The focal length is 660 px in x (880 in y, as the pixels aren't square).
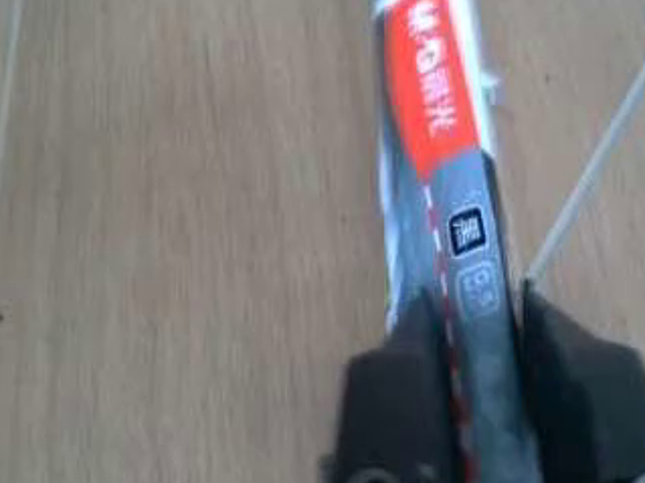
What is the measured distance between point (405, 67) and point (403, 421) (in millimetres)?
79

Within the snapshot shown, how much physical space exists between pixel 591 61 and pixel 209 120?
0.385 feet

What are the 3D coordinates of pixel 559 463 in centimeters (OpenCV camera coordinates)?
(4.0, 2.8, 10.5)

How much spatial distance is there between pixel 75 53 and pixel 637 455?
0.201 m

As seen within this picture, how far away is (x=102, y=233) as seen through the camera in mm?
201

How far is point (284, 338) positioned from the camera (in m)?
0.178

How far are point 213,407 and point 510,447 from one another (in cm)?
8.5

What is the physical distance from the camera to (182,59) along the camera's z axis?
0.730 feet

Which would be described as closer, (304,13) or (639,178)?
(639,178)

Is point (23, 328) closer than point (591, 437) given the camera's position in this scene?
No

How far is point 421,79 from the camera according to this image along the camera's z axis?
156 millimetres

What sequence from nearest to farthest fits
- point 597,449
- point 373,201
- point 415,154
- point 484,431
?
point 597,449 < point 484,431 < point 415,154 < point 373,201

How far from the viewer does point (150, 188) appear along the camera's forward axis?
0.671 ft

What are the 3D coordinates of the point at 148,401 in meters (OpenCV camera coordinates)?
(-0.045, 0.032, 0.177)

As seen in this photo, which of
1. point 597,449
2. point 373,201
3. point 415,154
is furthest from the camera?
point 373,201

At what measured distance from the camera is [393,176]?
15.9 centimetres

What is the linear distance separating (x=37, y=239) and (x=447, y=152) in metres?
0.125

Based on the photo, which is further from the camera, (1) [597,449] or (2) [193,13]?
(2) [193,13]

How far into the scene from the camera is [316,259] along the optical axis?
0.185 meters

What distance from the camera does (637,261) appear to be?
168mm

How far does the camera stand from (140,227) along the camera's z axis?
0.200 metres

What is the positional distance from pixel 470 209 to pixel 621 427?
56 mm

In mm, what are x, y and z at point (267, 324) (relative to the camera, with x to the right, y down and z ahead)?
(-14, 17, 180)
